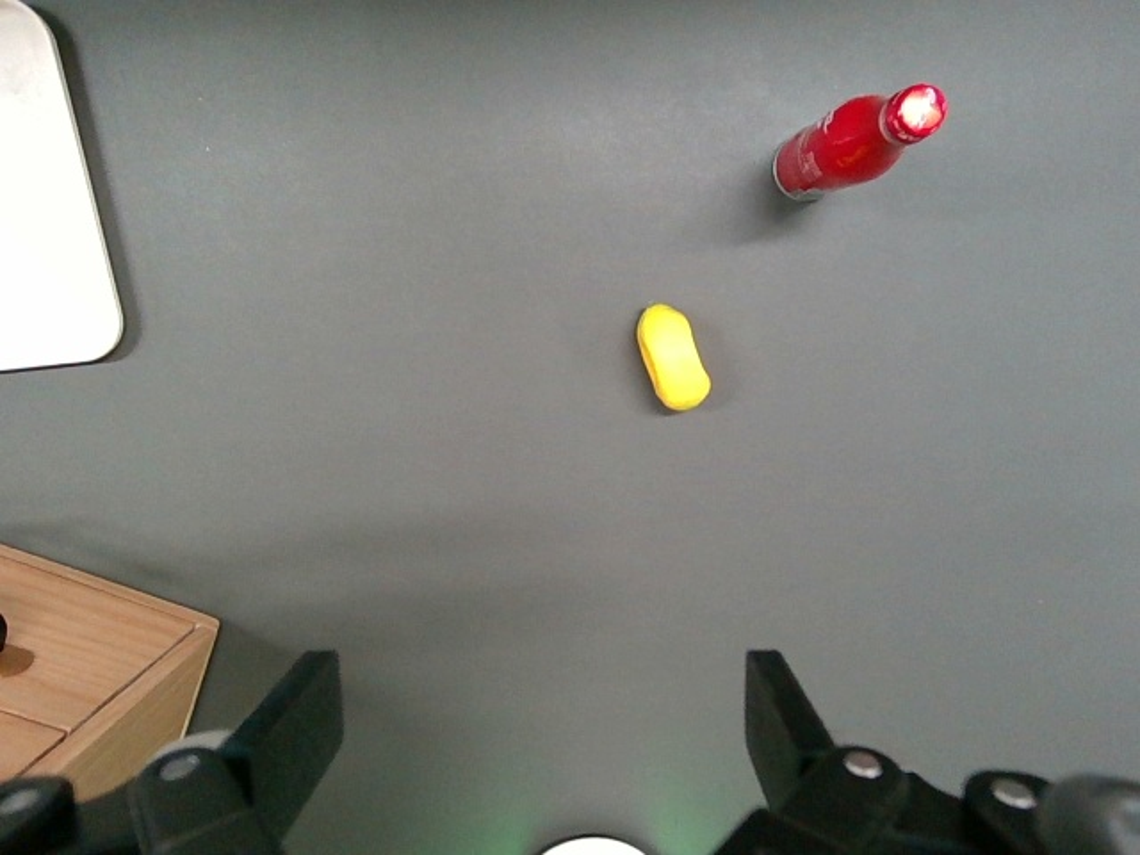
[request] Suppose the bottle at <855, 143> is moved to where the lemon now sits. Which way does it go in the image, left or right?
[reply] left
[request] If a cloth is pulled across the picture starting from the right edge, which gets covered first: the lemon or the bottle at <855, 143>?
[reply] the bottle
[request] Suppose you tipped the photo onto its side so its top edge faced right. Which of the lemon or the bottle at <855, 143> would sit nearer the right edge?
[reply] the bottle
